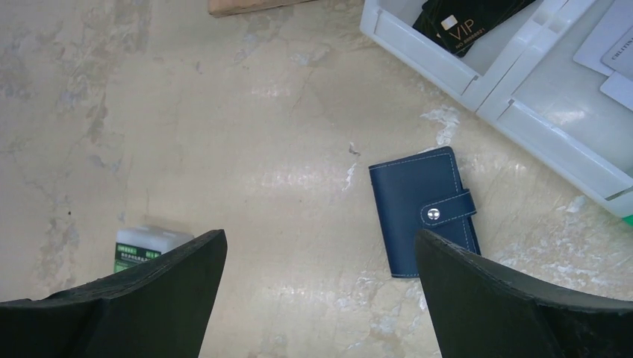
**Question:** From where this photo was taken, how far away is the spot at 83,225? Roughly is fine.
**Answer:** 48 centimetres

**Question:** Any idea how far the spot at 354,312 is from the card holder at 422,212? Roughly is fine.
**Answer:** 12 centimetres

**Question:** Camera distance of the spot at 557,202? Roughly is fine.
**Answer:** 26 centimetres

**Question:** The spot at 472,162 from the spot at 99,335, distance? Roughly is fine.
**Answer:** 28 centimetres

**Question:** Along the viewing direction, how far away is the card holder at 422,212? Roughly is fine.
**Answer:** 27 centimetres

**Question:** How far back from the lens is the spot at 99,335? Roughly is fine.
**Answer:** 6 centimetres

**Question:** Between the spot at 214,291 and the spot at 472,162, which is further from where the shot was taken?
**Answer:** the spot at 472,162

